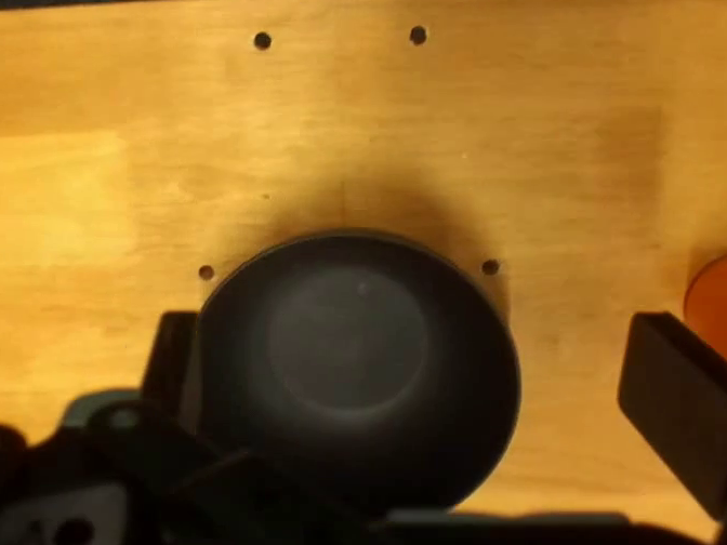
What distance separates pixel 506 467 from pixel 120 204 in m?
0.28

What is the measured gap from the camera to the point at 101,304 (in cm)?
46.1

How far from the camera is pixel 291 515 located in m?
0.09

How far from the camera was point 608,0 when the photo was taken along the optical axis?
408 millimetres

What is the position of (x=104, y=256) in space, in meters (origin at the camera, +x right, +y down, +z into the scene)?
(-0.152, -0.009, 0.451)

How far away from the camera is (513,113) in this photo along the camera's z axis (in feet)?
1.40

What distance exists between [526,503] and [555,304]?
0.434ft

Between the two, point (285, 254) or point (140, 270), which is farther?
point (140, 270)

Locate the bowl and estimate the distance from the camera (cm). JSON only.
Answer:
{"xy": [346, 340], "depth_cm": 46.6}

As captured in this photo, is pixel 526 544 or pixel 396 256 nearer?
pixel 526 544

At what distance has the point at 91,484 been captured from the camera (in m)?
0.11

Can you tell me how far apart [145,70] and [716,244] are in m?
0.32

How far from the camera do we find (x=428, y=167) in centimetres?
43.6

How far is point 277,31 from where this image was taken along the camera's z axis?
41.0 cm

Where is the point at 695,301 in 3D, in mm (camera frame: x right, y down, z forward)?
(176, 15, 451)

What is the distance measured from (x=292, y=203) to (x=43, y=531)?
0.34 metres

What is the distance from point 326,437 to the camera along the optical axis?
480 millimetres

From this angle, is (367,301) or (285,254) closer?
(285,254)
